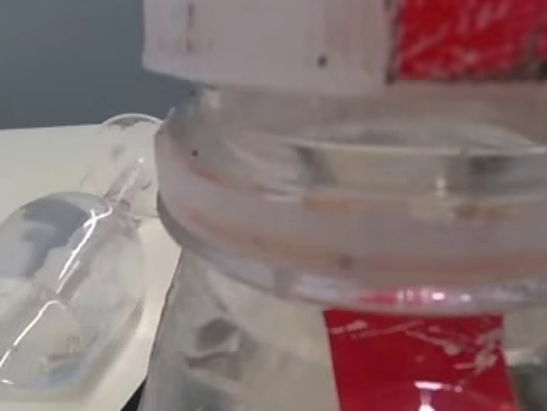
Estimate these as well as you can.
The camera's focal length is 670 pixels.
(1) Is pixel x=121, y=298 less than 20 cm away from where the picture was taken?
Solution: No.
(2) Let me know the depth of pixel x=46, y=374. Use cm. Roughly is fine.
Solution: Looking through the camera, pixel x=46, y=374 is about 31 cm away.
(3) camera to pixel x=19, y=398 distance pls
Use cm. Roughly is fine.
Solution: In camera coordinates, pixel x=19, y=398 has a depth of 31 cm.
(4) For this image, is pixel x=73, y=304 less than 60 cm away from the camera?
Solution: Yes.
